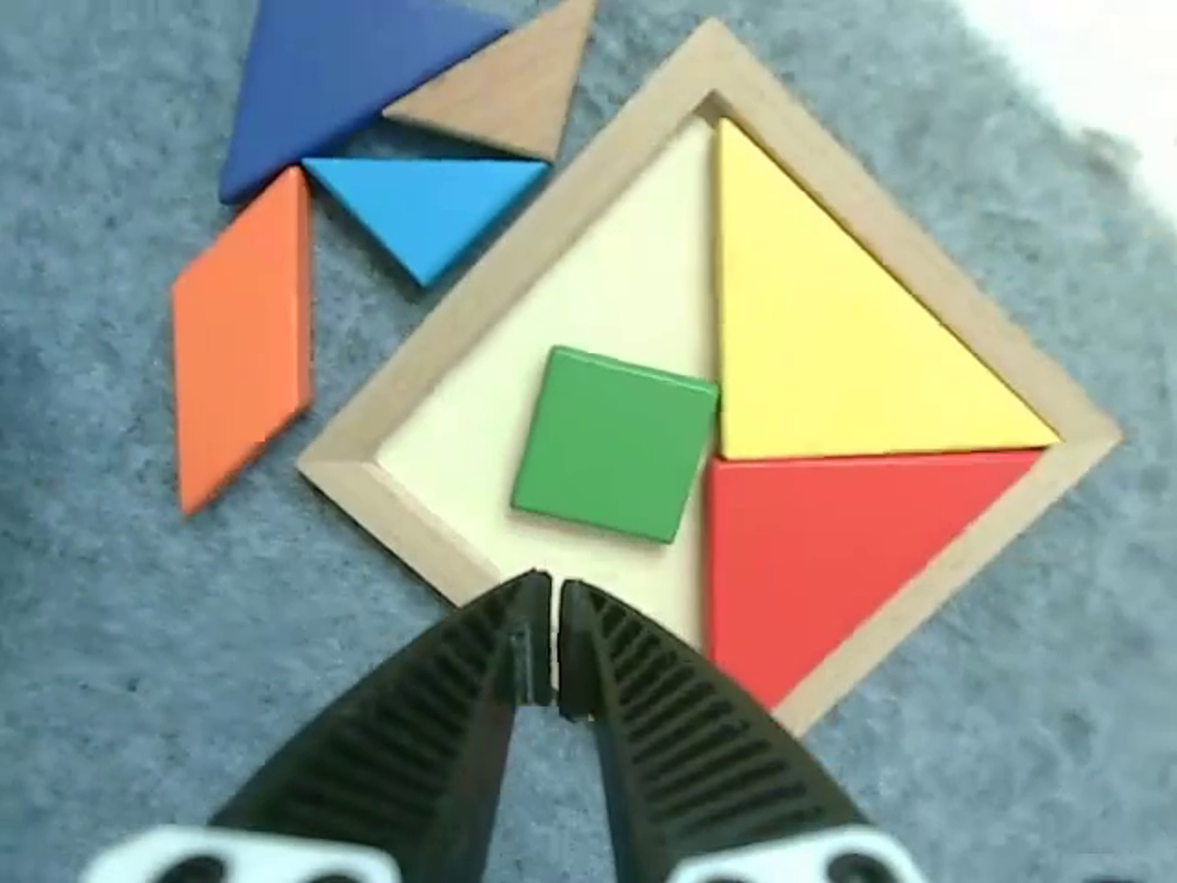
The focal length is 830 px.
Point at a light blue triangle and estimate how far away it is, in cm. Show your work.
Pixel: (433, 205)
Opposite edges: (425, 159), (425, 286)
Apparent size = 286 - 159 = 127 px
Physical size ≈ 2.4 cm
Distance from the camera = focal length · physical size / apparent size = 830 · 2.4 / 127 = 15.7 cm
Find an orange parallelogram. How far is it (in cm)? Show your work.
Pixel: (241, 359)
Opposite edges: (173, 341), (309, 341)
Apparent size = 309 - 173 = 136 px
Physical size ≈ 2.6 cm
Distance from the camera = focal length · physical size / apparent size = 830 · 2.6 / 136 = 15.9 cm
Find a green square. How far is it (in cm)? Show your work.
Pixel: (617, 444)
Opposite edges: (530, 425), (700, 467)
Apparent size = √((700 - 530)² + (467 - 425)²) = 175 px
Physical size ≈ 3.6 cm
Distance from the camera = focal length · physical size / apparent size = 830 · 3.6 / 175 = 17.1 cm
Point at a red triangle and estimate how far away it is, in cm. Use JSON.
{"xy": [828, 541], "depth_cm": 17.2}
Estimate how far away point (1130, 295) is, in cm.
17.4
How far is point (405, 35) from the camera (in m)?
0.157
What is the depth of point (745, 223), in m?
0.163
